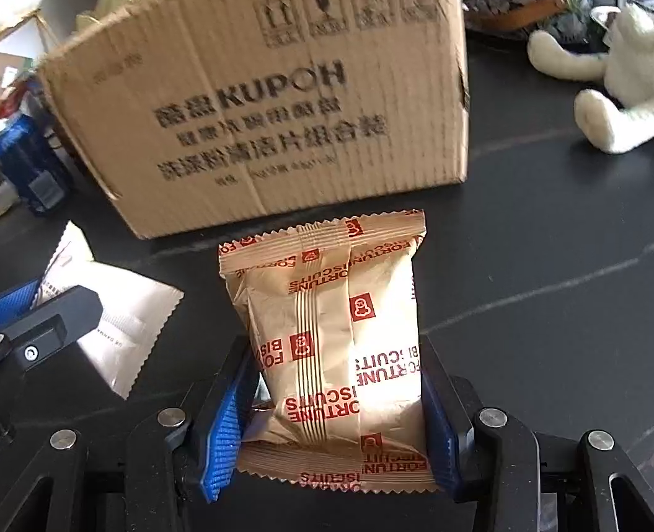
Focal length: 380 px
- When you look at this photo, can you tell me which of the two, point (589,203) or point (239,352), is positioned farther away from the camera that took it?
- point (589,203)
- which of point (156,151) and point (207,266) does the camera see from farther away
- point (207,266)
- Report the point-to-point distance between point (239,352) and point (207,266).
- 0.148 m
